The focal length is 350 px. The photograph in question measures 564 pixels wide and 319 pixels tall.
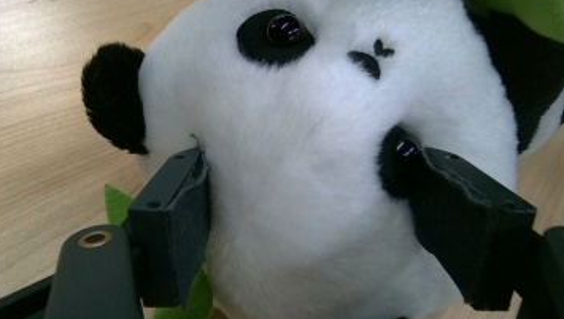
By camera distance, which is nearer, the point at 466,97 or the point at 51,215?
the point at 466,97

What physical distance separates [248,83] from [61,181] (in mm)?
101

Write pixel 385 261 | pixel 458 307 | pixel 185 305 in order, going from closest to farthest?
pixel 185 305 < pixel 385 261 < pixel 458 307

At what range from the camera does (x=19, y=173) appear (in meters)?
0.142

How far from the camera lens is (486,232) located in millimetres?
66

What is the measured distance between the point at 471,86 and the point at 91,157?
0.154m

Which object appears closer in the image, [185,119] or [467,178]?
[467,178]

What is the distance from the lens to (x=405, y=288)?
0.094 m

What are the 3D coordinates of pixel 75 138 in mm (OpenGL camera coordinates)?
(-97, 10, -159)

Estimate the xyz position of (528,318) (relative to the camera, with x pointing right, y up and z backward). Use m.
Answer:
(0.047, -0.030, -0.066)

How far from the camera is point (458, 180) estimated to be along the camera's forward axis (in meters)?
0.076

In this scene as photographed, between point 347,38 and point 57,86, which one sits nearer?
point 347,38

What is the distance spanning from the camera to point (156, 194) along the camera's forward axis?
0.232 ft

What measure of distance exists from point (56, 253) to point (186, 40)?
0.095m

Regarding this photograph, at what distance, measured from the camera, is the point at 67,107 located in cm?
16.7

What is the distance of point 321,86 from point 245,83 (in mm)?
23

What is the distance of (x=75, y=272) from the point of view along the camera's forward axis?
2.18 inches

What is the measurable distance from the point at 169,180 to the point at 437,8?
8.9cm

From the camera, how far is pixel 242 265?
0.347 feet

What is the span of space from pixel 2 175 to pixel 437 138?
16.5cm

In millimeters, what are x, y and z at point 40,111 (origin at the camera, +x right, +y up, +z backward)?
(-115, 23, -161)

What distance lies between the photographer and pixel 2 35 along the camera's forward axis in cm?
18.1

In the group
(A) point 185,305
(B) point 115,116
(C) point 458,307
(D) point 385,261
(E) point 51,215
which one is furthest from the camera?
(C) point 458,307
